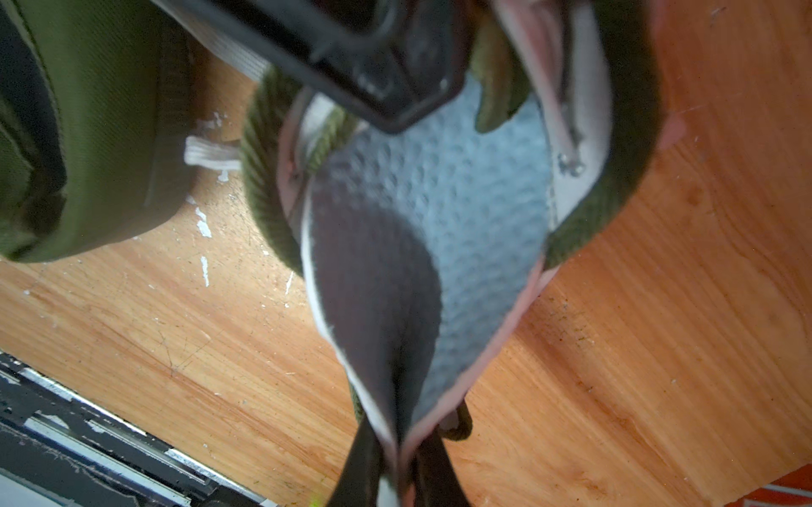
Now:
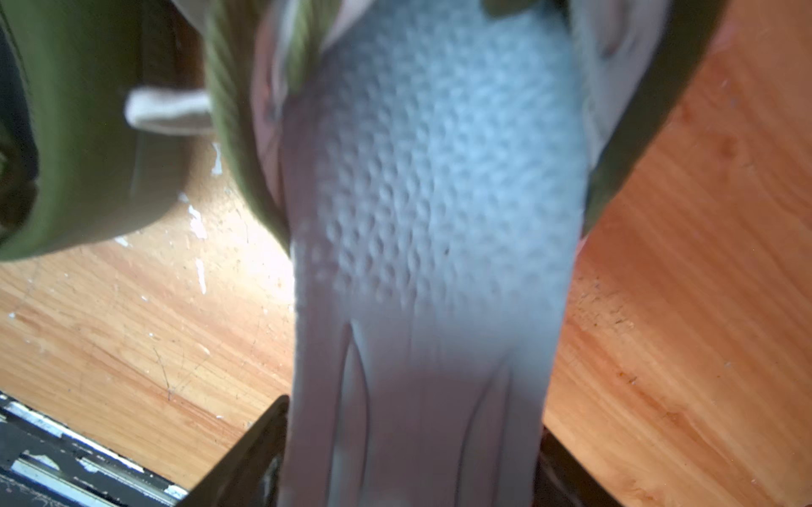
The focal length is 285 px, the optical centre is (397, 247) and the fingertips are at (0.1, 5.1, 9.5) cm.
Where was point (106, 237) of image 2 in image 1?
[122, 239]
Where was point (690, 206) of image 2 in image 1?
[655, 244]
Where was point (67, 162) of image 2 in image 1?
[92, 181]
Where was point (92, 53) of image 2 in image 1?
[119, 89]
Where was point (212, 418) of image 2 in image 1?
[210, 395]
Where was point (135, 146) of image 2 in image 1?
[151, 160]
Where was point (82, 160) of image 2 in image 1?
[107, 179]
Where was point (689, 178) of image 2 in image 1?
[656, 219]
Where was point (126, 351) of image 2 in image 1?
[133, 332]
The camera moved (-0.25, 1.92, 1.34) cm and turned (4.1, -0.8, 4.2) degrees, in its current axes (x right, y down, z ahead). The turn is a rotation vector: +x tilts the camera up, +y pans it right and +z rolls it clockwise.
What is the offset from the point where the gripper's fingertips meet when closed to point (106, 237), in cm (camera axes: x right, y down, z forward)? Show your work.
In image 1: (122, 239)
Lens distortion: small
With the camera's turn undone = (122, 239) rotated by (-4.1, 0.8, -4.2) degrees = (130, 279)
Shift in y = 279 − 237 = 42 px
Pixels from centre = 279 − 247 = 32 px
Depth = (focal length × move down − pixels from centre × move ahead) ÷ shift = (285 × 1.92 − 32 × 1.34) ÷ 42 = (547.2 − 42.88) ÷ 42 = 504.32 ÷ 42 = 12.0 cm
Right of the camera = (x − centre x) × depth ÷ focal length = (106 − 397) × 12.0 ÷ 285 = -12.3 cm
Down from the camera = (y − centre y) × depth ÷ focal length = (237 − 247) × 12.0 ÷ 285 = -0.4 cm
Offset = (right, down, depth) − fingertips = (-12.3, -0.4, 12.0) − (0.1, 5.1, 9.5) = (-12.4, -5.5, 2.5) cm
Between the fingers? no
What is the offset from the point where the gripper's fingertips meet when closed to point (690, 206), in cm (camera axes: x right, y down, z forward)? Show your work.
In image 1: (655, 244)
Lens distortion: small
With the camera's turn undone = (655, 244) rotated by (-4.1, 0.8, -4.2) degrees = (662, 245)
Shift in y = 245 − 206 = 39 px
Pixels from centre = 245 − 247 = -2 px
Depth = (focal length × move down − pixels from centre × move ahead) ÷ shift = (285 × 1.92 − (-2) × 1.34) ÷ 39 = (547.2 − (-2.68)) ÷ 39 = 549.88 ÷ 39 = 14.1 cm
Right of the camera ≈ 14.6 cm
Down from the camera ≈ -1.9 cm
Offset = (right, down, depth) − fingertips = (14.6, -1.9, 14.1) − (0.1, 5.1, 9.5) = (14.5, -7.0, 4.6) cm
Between the fingers? no
